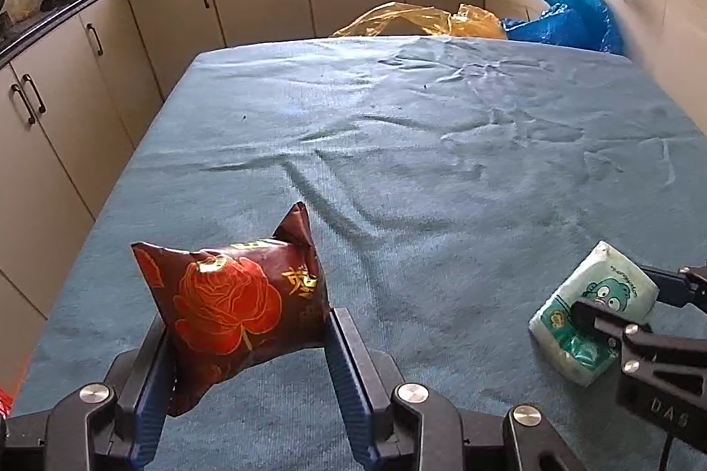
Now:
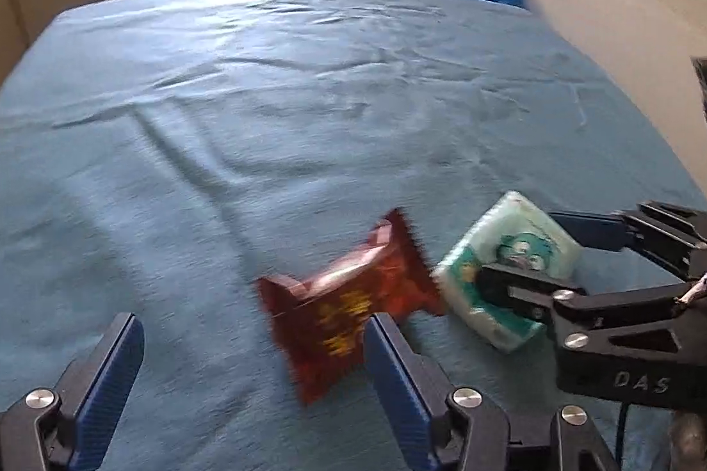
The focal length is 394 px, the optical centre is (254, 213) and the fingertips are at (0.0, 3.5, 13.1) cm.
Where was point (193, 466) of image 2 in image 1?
[323, 461]
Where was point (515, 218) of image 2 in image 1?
[601, 266]
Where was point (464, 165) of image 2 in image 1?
[563, 226]
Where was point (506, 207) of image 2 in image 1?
[594, 256]
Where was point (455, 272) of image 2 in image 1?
[546, 321]
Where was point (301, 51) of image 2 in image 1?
[427, 111]
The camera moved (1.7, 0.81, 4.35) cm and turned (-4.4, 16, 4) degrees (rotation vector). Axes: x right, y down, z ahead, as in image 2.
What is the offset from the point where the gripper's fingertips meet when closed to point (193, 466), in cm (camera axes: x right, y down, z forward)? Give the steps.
Match in image 1: (323, 461)
Lens distortion: large, but it has little effect on this depth
With the camera's turn undone = (323, 461) rotated by (4.4, -16, -4) degrees = (227, 416)
Disparity in y = 416 - 466 = -50 px
Pixels from centre = 416 - 213 = 203 px
Depth = (focal length * move down - pixels from centre * move ahead) / disparity = (394 * 0.81 - 203 * 4.35) / (-50) = (319.14 - 883.05) / (-50) = -563.91 / (-50) = 11.3 cm
Right of the camera: about -2.1 cm
Down from the camera: about 8.6 cm
Offset = (right, down, depth) - fingertips = (-2.1, 8.6, 11.3) - (0.0, 3.5, 13.1) = (-2.1, 5.1, -1.8) cm
Would closing now pinch that exact spot? no
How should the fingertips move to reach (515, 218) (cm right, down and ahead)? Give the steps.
Match in image 1: (601, 266)
Lens distortion: too large to triangulate
Depth by eye: about 16.6 cm
Right of the camera: about 13.1 cm
Down from the camera: about 0.2 cm
Offset = (right, down, depth) - fingertips = (13.1, 0.2, 16.6) - (0.0, 3.5, 13.1) = (13.1, -3.3, 3.5) cm
Would closing now pinch that exact spot? no
